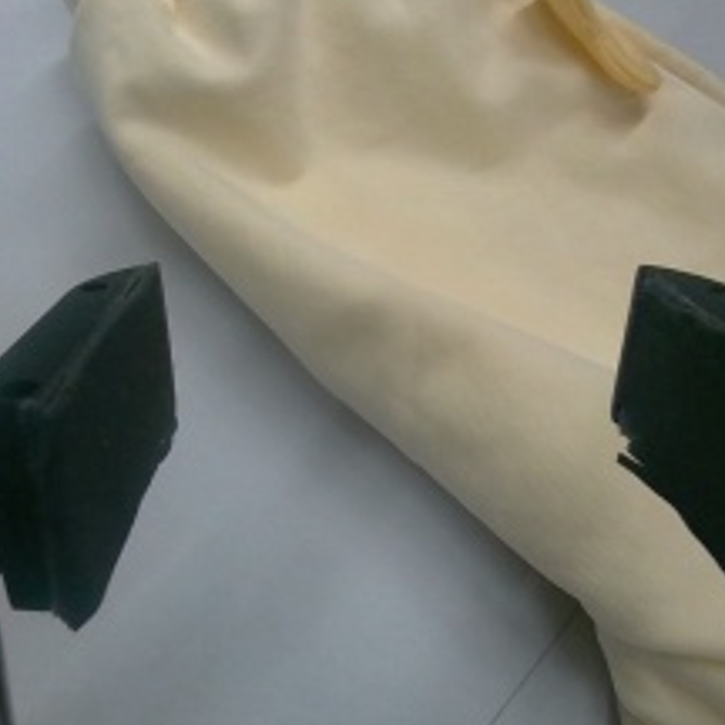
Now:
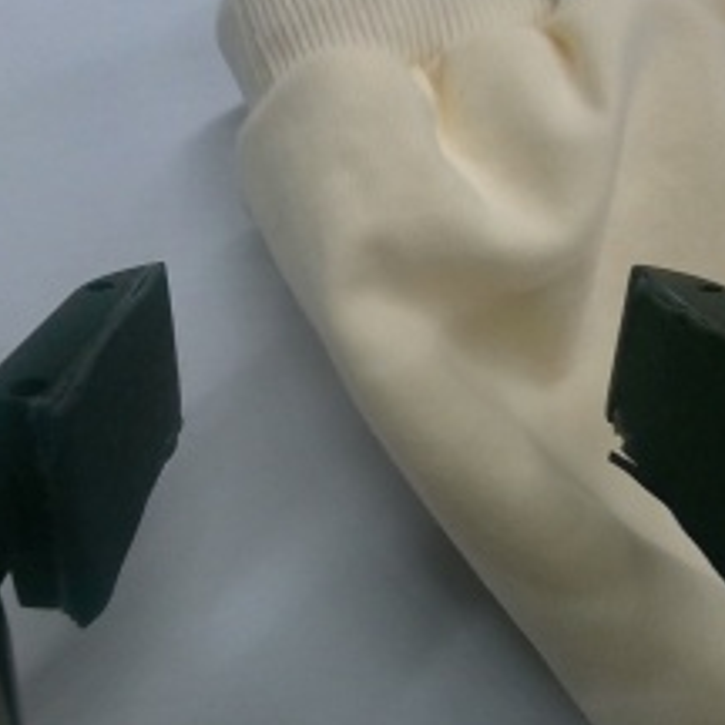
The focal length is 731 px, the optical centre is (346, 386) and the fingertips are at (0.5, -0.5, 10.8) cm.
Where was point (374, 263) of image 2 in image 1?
[133, 101]
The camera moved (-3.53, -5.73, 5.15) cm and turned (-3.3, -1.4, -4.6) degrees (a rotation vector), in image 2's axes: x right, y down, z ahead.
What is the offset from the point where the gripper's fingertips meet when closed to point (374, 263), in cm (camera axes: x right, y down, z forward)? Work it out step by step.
Match in image 1: (133, 101)
Lens distortion: small
With the camera's turn undone = (133, 101) rotated by (3.3, 1.4, 4.6) degrees = (173, 37)
Parallax in y = 37 - 263 = -226 px
Pixels from centre = 37 - 386 = -349 px
Depth = (focal length * move down - pixels from centre * move ahead) / parallax = (731 * (-5.73) - (-349) * 5.15) / (-226) = (-4188.63 - (-1797.35)) / (-226) = -2391.28 / (-226) = 10.6 cm
Right of the camera = (x - centre x) * depth / focal length = (374 - 346) * 10.6 / 731 = 0.4 cm
Down from the camera = (y - centre y) * depth / focal length = (263 - 386) * 10.6 / 731 = -1.8 cm
From the fingertips = (right, down, depth) - fingertips = (0.4, -1.8, 10.6) - (0.5, -0.5, 10.8) = (-0.1, -1.3, -0.2) cm
Would closing now pinch that exact spot? maybe
